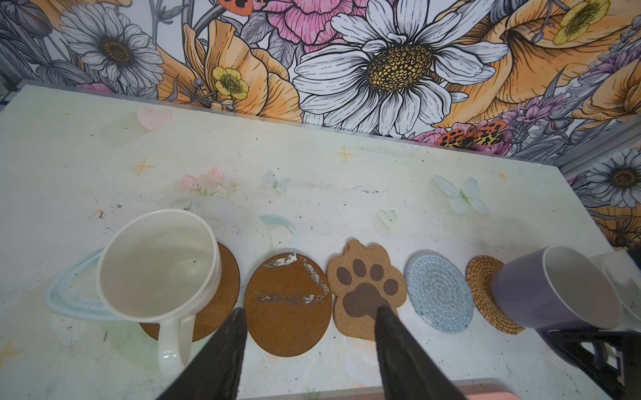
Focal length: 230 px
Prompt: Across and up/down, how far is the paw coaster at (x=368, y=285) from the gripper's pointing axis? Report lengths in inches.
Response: right 3, down 6

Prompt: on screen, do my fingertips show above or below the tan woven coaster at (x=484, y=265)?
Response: below

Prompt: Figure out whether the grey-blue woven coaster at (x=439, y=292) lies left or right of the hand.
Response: right

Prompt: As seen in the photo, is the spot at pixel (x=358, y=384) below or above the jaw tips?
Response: below

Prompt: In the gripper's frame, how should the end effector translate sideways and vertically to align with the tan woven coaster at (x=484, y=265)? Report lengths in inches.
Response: right 11, down 7

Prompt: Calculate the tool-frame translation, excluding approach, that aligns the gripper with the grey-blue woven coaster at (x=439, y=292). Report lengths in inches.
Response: right 7, down 7

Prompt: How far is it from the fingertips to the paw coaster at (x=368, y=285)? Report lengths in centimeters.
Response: 24

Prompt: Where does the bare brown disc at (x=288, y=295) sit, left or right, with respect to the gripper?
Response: left

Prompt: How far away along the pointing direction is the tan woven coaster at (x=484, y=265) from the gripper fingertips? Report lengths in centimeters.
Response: 22

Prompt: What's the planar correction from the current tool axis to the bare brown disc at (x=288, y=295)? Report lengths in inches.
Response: left 1, down 6

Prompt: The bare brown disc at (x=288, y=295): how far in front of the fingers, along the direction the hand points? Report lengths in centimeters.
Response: 13

